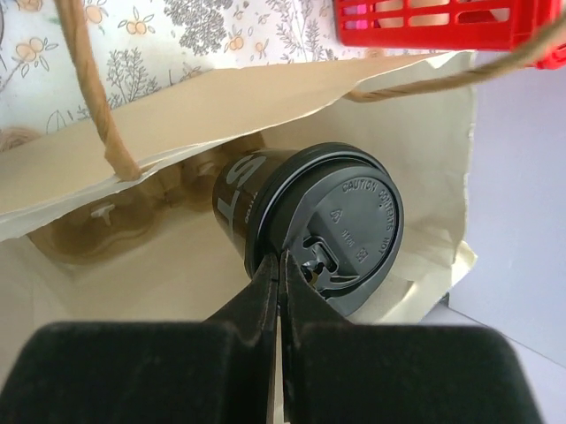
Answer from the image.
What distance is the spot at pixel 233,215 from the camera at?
0.180 m.
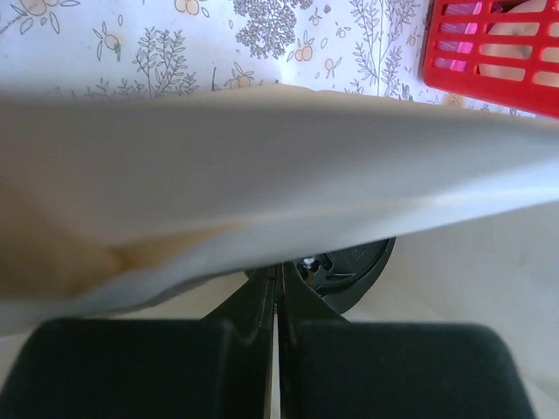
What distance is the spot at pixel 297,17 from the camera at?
0.265 m.
